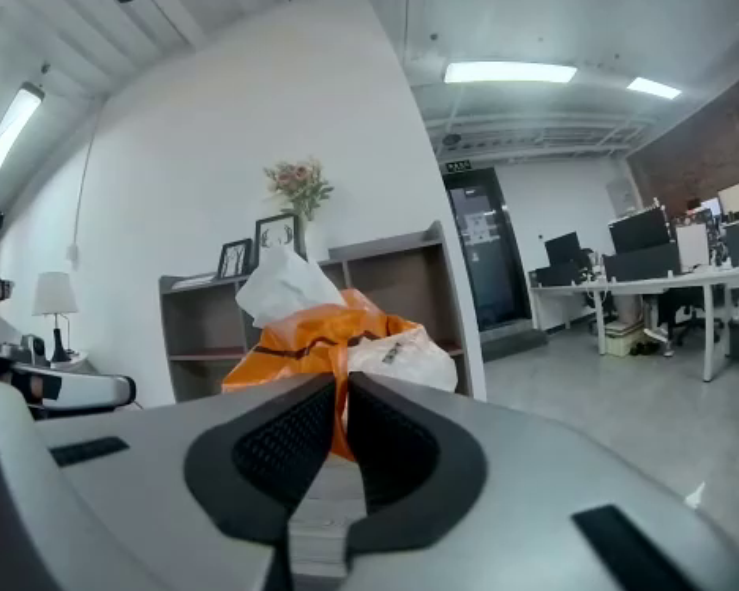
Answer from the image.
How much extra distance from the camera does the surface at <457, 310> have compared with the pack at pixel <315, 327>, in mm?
471 mm.
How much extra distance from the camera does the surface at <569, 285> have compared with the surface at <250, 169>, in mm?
1713 mm.
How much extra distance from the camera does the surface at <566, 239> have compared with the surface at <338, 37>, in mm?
1784 mm.
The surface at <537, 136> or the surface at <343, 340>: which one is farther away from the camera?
The surface at <537, 136>.
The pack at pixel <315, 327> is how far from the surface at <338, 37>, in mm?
1344 mm.
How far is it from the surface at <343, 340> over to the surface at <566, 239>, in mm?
3492 mm.
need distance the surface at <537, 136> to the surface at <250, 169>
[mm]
4085 mm.
